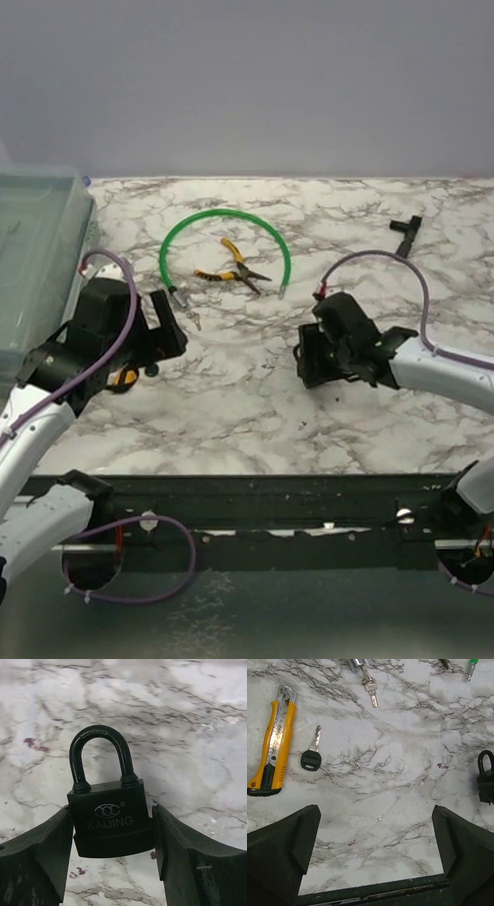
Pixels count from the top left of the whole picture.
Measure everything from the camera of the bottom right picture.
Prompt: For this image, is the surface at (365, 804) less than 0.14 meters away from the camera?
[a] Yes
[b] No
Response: [b]

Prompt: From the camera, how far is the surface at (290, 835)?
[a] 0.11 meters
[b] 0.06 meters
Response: [a]

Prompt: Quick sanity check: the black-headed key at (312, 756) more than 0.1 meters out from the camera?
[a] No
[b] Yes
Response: [b]

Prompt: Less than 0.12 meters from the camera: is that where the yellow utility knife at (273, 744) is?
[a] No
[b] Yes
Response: [a]

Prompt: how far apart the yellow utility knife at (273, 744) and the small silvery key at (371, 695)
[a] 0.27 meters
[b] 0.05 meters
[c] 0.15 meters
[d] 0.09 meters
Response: [c]

